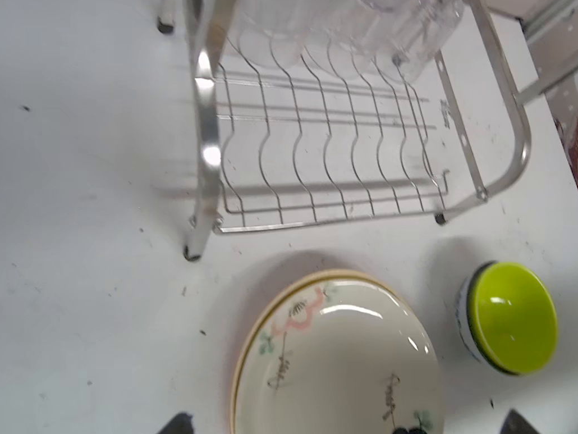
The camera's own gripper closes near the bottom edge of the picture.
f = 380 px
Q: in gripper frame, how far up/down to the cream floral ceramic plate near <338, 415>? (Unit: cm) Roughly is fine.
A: Down by 21 centimeters
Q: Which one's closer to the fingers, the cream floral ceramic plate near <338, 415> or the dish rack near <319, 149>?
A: The cream floral ceramic plate
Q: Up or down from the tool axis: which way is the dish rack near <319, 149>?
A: Down
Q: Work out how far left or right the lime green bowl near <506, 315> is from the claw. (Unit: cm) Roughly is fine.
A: Right by 20 centimeters
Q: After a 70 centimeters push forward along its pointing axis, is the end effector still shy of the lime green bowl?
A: No
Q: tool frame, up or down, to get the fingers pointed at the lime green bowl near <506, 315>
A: Down
